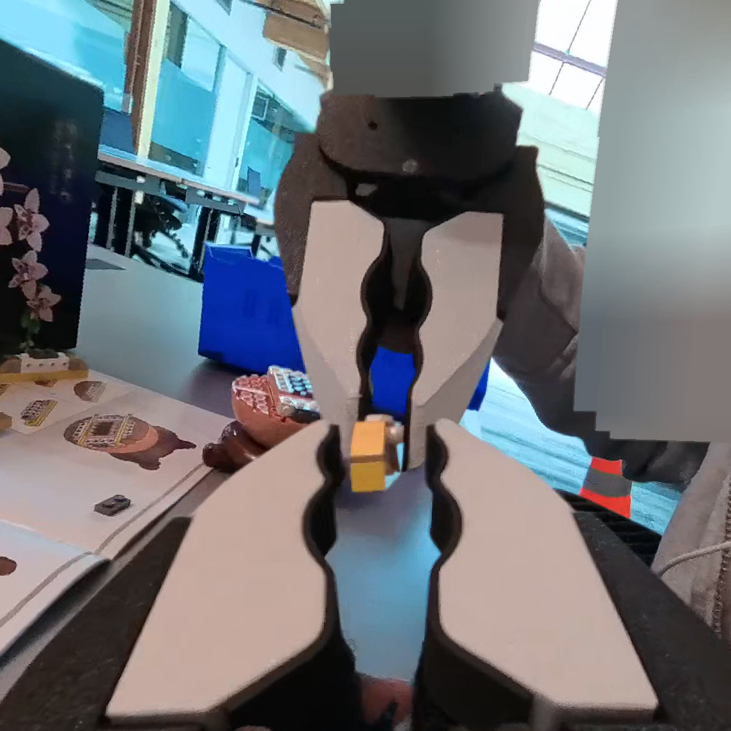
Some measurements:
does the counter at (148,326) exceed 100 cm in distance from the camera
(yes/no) no
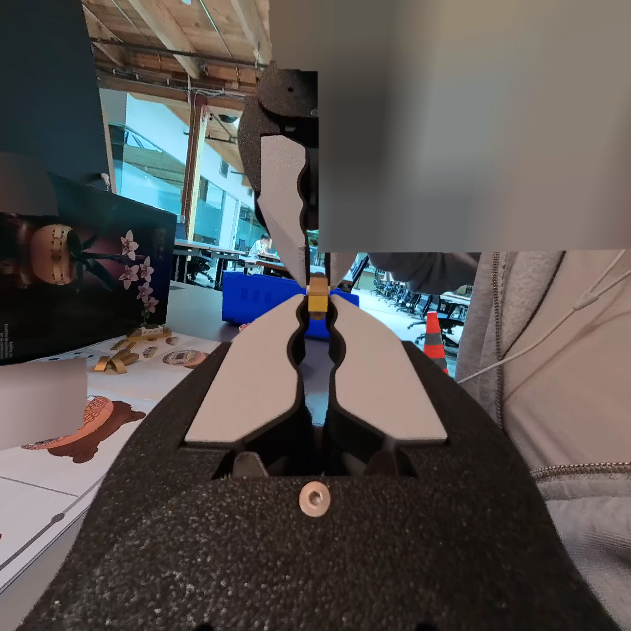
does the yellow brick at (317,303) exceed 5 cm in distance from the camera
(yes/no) yes
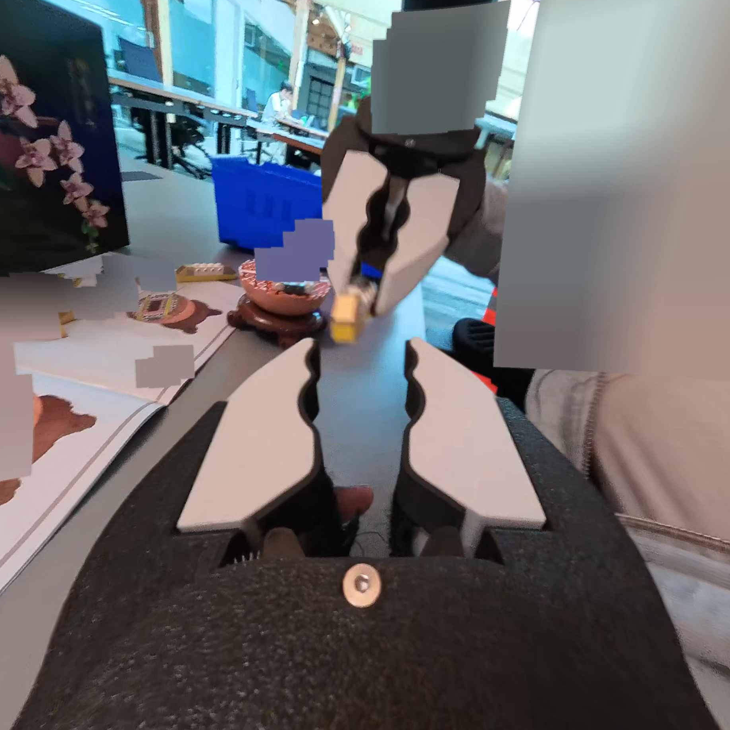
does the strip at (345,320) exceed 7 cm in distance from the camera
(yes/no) yes
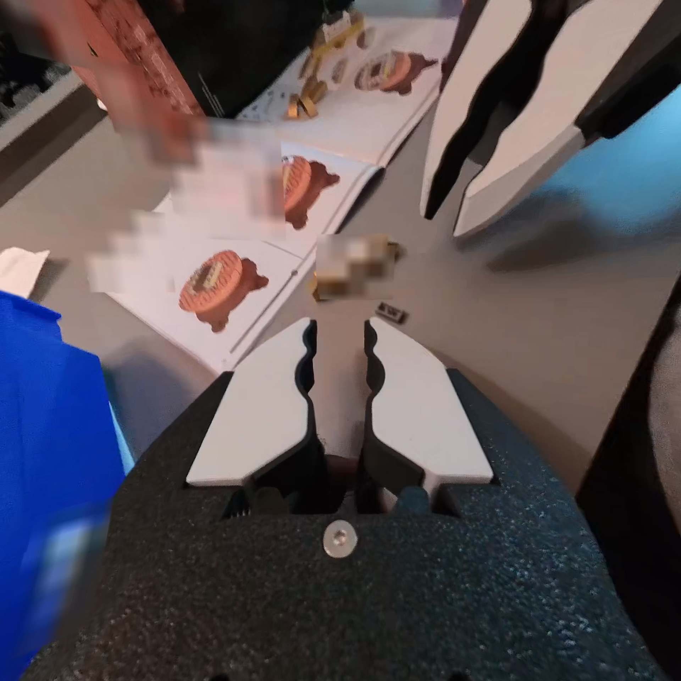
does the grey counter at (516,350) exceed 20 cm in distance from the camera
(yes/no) no
